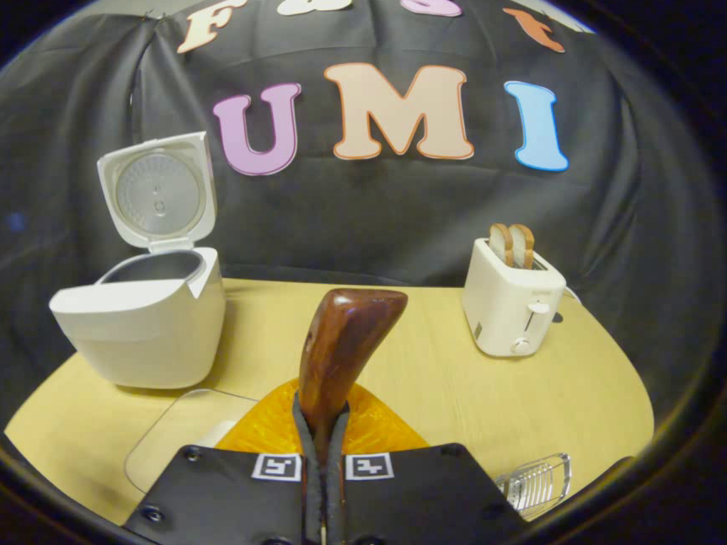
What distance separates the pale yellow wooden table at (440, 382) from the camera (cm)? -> 36.7 cm
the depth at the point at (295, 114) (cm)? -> 57.3 cm
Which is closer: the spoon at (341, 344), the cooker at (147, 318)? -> the spoon
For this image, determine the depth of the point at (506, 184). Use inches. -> 23.9 in
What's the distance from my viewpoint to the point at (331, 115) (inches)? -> 22.5 in
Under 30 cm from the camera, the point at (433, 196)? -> no
